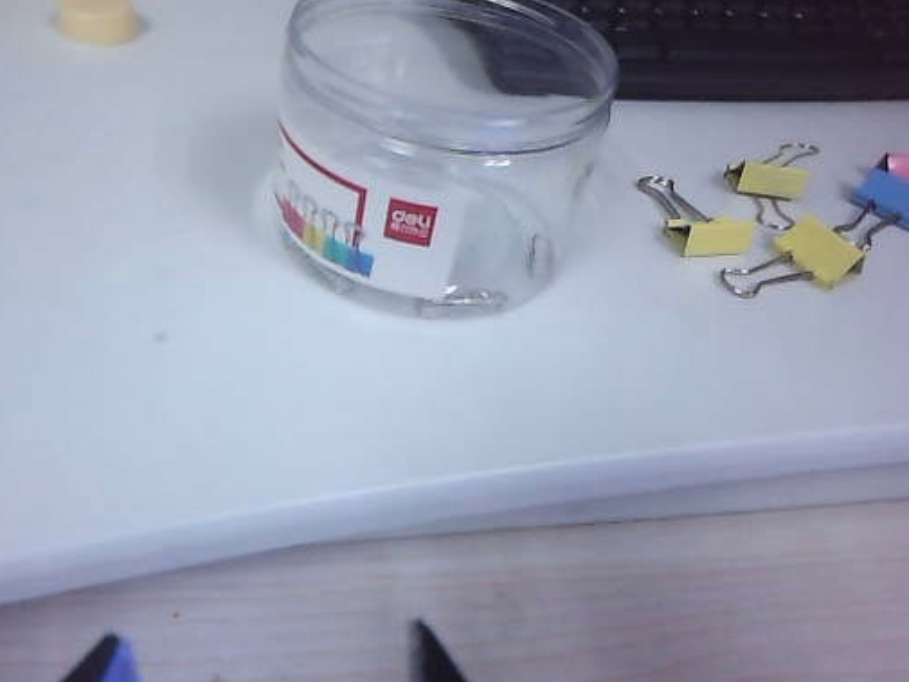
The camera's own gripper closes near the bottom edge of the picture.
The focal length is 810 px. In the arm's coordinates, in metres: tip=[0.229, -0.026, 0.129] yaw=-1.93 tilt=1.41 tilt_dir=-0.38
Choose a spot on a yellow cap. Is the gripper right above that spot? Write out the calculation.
Yellow cap: at (92, 17)
Going straight down, the gripper lands: below the image
Gap right in the image ~ -0.102 m
Gap up in the image ~ 0.309 m
Image right, in the arm's axes = (cos(yaw), sin(yaw)) = (cos(-1.93), sin(-1.93)) = (-0.352, -0.936)
Image up, in the arm's axes = (-sin(yaw), cos(yaw)) = (0.936, -0.352)
Move = gap right * image right + gap up * image up = -0.102 * (-0.352, -0.936) + 0.309 * (0.936, -0.352) = (0.325, -0.013) m
Goal = tip + move = (0.229, -0.026) + (0.325, -0.013) = (0.554, -0.039) m
Distance to move = sqrt(0.325**2 + (-0.013)**2) = 0.325 m
Lined up (within 0.02 m)? 0.325 >= 0.02, so no
